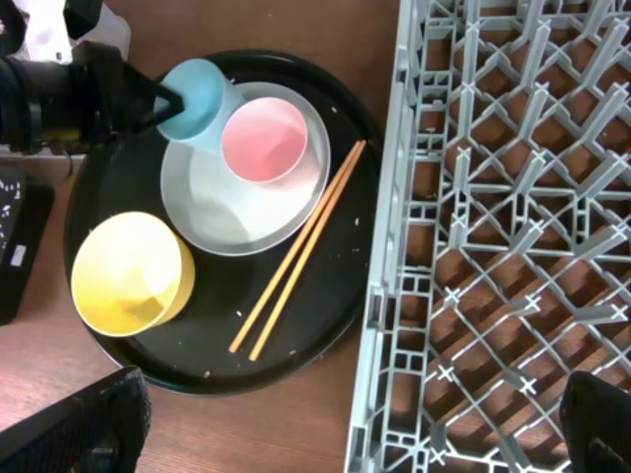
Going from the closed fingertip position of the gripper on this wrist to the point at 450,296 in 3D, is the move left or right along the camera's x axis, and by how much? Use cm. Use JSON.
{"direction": "right", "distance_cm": 11.0}

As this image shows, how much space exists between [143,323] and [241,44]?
0.334m

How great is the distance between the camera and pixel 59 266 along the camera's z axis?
1.676 ft

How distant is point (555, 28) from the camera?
402 mm

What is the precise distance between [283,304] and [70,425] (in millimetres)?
346

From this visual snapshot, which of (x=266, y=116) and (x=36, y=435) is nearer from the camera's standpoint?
(x=36, y=435)

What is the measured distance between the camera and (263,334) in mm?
412

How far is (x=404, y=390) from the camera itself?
366mm

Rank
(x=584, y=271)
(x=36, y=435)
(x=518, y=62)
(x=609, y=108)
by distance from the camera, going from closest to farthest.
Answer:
1. (x=36, y=435)
2. (x=609, y=108)
3. (x=584, y=271)
4. (x=518, y=62)

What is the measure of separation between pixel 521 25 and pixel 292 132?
25.3cm

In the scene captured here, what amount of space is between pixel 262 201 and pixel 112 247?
6.41 inches

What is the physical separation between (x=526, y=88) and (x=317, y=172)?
216 millimetres

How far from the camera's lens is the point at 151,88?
1.242ft

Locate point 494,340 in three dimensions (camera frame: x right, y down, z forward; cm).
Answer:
(15.4, 9.0, 35.5)

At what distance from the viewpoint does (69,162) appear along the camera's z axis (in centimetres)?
53.8

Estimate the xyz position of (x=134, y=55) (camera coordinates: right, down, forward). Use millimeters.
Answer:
(-226, -228, 552)

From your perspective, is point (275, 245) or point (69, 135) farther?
point (275, 245)

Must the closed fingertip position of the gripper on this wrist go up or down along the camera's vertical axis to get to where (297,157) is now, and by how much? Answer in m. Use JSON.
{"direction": "up", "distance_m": 0.102}

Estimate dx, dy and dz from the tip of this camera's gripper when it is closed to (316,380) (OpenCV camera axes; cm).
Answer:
(-0.6, 9.9, 30.2)

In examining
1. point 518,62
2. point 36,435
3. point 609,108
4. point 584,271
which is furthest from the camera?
point 518,62

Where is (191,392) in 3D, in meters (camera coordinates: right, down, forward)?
(-0.115, 0.146, 0.408)

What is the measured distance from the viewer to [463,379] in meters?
0.356

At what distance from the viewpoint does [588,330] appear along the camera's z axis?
0.332m

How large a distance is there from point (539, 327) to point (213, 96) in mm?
350

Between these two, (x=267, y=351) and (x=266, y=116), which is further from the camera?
(x=267, y=351)

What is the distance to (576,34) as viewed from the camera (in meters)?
0.393

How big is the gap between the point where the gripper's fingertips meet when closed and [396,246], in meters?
0.259
